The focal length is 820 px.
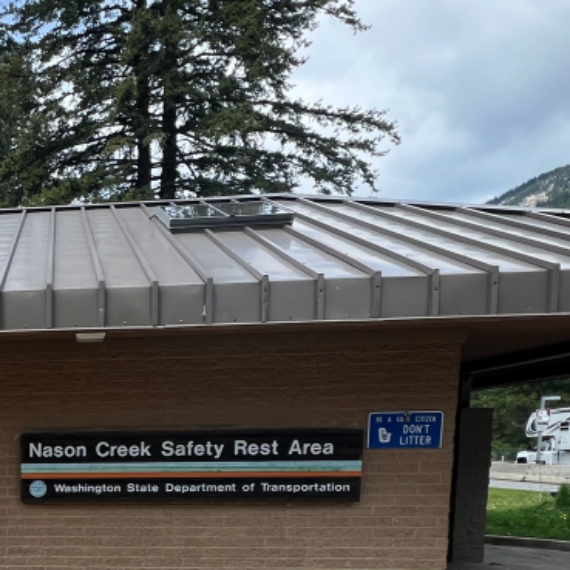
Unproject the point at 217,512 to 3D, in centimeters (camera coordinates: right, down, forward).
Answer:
(-69, 230, 812)

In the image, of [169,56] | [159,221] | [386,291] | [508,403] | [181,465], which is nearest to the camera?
[386,291]

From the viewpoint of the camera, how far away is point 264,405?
817cm

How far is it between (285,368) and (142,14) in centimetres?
1912

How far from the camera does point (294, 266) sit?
23.5 ft

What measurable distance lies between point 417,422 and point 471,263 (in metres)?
1.94

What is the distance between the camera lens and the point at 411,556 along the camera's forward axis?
818 centimetres

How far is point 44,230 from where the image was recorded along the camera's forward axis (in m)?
9.66

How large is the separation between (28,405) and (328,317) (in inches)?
133

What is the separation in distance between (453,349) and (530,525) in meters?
9.04

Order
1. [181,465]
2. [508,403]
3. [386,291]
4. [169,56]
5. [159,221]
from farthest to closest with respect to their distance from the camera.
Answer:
[508,403] → [169,56] → [159,221] → [181,465] → [386,291]

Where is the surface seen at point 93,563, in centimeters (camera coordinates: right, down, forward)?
(-193, 280, 803)

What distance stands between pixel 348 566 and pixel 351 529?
0.38 m

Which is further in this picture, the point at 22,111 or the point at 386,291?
the point at 22,111

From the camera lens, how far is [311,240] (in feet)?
27.1

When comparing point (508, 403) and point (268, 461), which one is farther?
point (508, 403)

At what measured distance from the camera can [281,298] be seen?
6.68 meters

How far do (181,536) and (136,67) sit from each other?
19705 millimetres

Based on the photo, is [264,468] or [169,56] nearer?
[264,468]

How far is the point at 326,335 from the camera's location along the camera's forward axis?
8085mm

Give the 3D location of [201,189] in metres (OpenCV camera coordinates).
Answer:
(-2.65, -3.02, 25.91)

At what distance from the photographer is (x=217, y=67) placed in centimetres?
2607

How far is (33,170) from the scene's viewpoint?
2548cm
